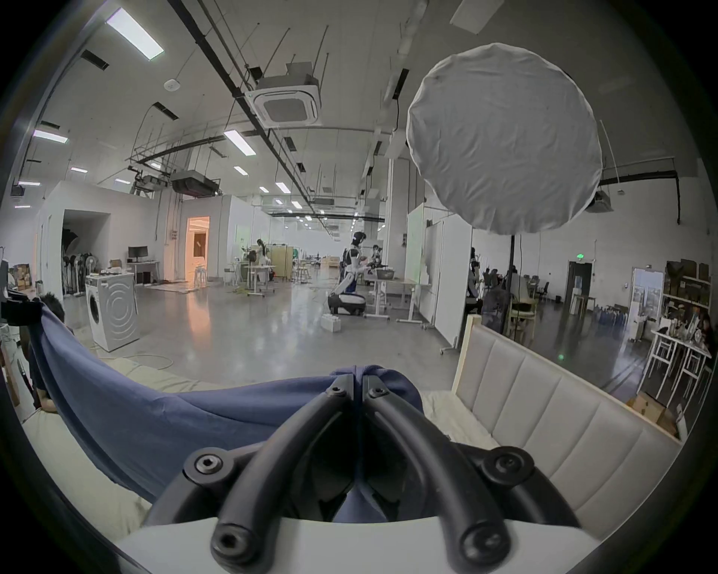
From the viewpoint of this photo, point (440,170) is 82.2 centimetres away.
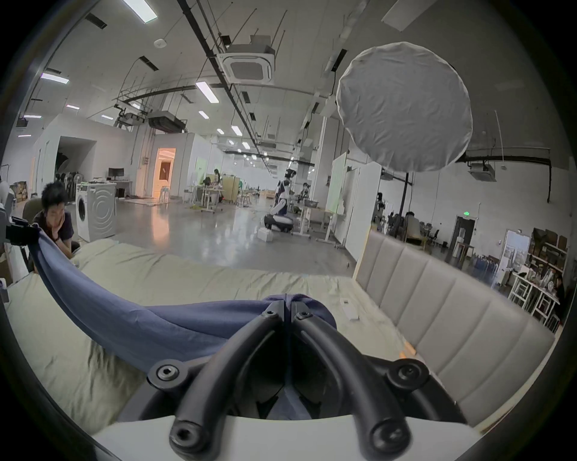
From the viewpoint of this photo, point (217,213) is 491.4 centimetres away.
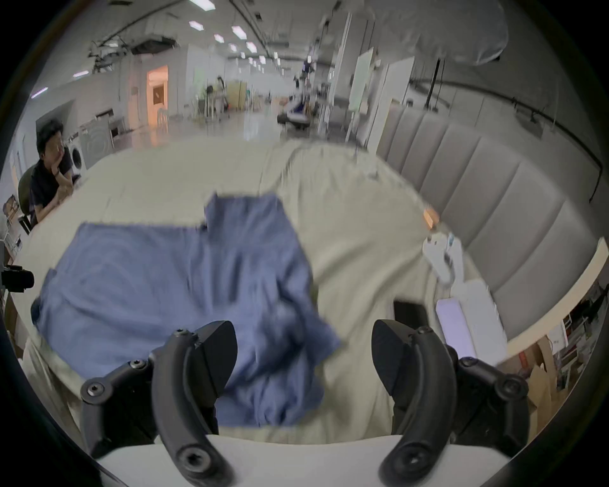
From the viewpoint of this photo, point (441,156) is 47.9 centimetres away.
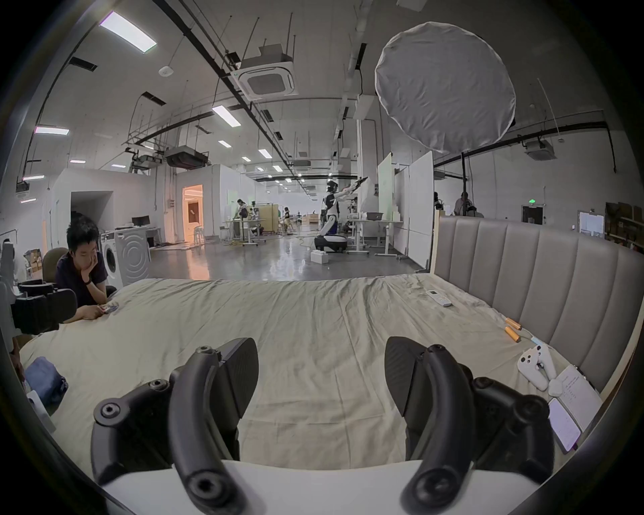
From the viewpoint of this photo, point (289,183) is 678.1 centimetres away.
